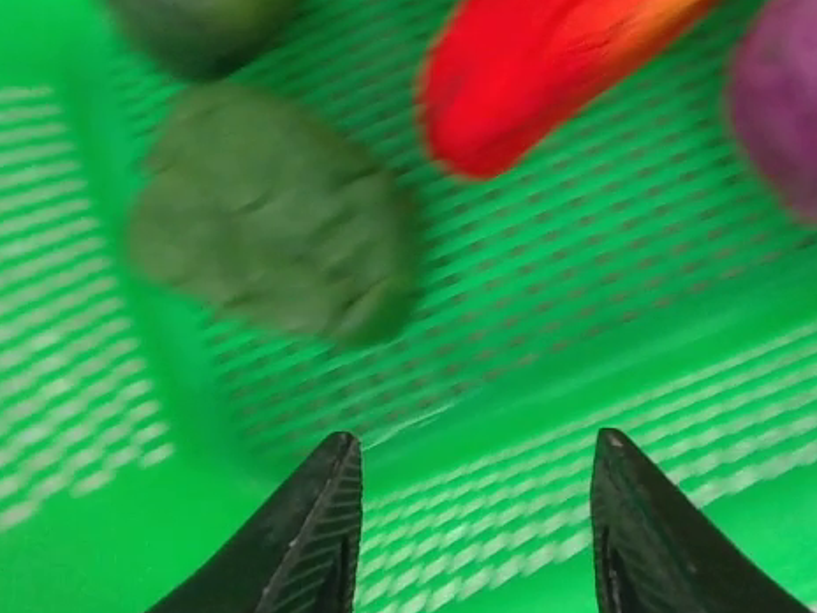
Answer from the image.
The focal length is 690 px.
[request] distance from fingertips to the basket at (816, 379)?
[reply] approximately 0.106 m
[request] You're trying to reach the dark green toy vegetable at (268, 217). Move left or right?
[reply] left
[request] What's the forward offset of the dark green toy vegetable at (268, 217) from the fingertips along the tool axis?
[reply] approximately 0.090 m
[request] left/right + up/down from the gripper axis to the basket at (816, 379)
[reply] right by 0.081 m and down by 0.032 m
